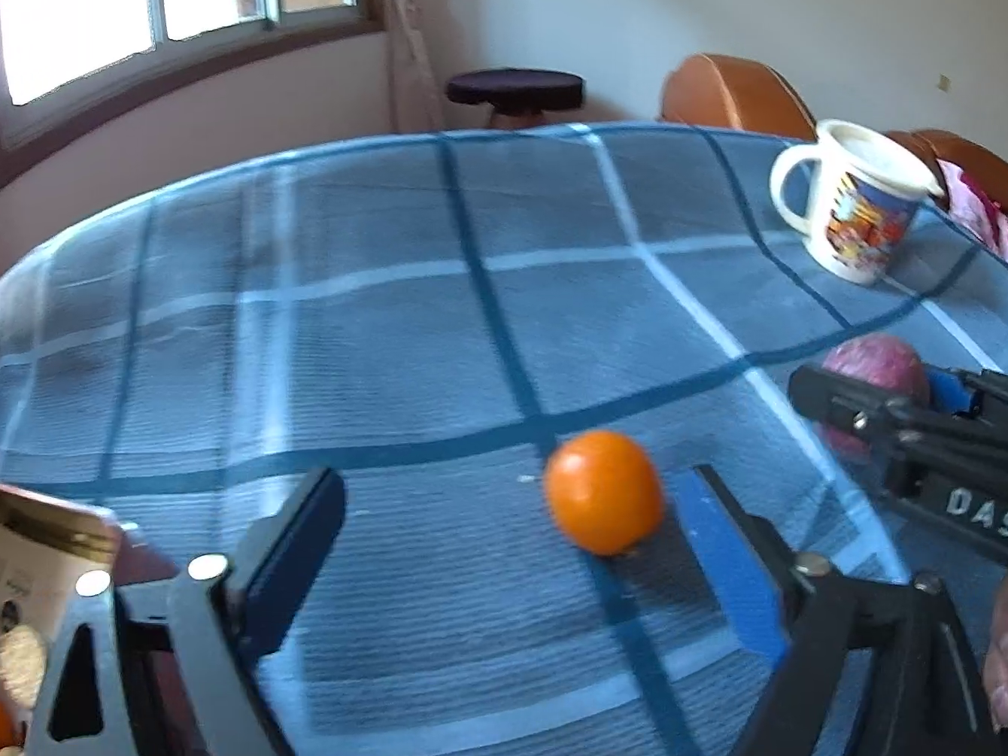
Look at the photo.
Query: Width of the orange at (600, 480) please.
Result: Around 3.5 centimeters.
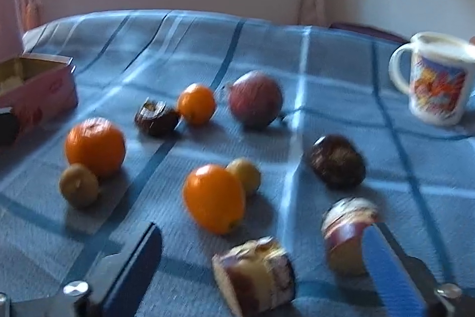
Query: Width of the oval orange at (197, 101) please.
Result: Around 3.6 centimeters.
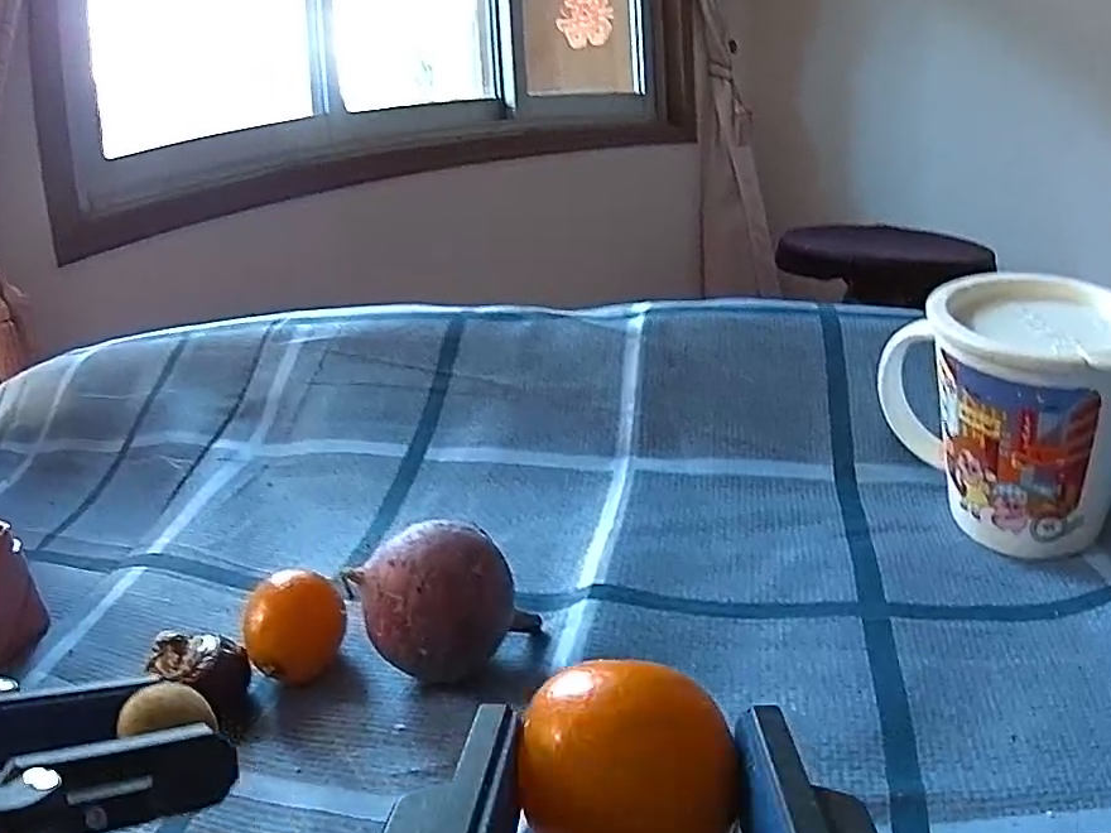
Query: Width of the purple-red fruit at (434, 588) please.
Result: Around 4.9 centimeters.
